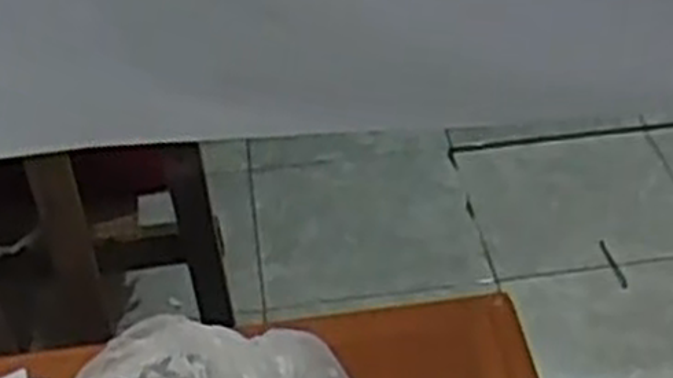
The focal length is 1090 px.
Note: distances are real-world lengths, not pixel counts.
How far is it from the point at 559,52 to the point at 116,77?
391 millimetres

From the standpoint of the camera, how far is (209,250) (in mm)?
1630

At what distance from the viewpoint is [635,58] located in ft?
3.314

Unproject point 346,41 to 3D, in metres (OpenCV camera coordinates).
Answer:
(0.010, -0.129, 0.976)

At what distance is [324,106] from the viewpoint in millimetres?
1027

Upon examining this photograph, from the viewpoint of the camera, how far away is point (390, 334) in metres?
0.697

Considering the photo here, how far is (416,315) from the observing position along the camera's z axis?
71.2 centimetres

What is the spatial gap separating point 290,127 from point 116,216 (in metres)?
0.583

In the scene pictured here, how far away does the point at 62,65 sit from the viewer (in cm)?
93.3

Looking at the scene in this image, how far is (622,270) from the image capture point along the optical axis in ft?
5.705

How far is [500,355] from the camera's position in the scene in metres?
0.676

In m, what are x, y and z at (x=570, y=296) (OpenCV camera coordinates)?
(0.375, 0.171, 1.713)

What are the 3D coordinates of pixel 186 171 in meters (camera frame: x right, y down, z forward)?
(-0.199, -0.022, 1.464)

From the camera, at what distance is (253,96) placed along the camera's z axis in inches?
38.99
